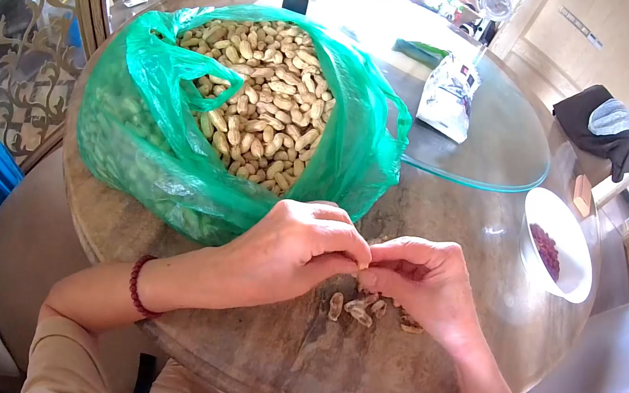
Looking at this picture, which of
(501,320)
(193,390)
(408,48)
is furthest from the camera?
(408,48)

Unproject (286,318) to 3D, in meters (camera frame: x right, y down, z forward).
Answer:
(-0.028, 0.120, 0.267)

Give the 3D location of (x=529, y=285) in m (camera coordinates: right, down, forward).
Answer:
(0.342, 0.136, 0.349)

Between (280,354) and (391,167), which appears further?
(391,167)

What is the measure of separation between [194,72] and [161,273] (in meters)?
0.162

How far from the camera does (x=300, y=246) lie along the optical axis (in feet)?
0.585

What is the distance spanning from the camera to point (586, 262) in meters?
0.328

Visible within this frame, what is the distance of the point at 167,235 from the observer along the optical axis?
0.282 metres

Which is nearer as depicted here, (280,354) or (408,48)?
(280,354)

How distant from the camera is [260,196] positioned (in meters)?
0.249

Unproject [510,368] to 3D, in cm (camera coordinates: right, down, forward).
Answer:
(26.4, 22.6, 26.9)

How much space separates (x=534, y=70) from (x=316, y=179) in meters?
2.392

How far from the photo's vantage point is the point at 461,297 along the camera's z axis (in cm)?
19.4

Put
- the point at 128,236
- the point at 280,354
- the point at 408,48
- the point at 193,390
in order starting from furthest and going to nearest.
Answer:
1. the point at 408,48
2. the point at 193,390
3. the point at 128,236
4. the point at 280,354

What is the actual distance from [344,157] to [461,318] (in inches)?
7.06

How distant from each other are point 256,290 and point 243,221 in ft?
0.229

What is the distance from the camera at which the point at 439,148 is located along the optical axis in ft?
1.452

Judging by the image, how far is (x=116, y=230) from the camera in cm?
26.9

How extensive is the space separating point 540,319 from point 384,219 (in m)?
0.312

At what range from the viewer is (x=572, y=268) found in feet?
1.116

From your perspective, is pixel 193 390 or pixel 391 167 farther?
pixel 193 390

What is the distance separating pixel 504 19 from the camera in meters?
1.543

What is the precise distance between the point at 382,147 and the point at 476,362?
240 mm
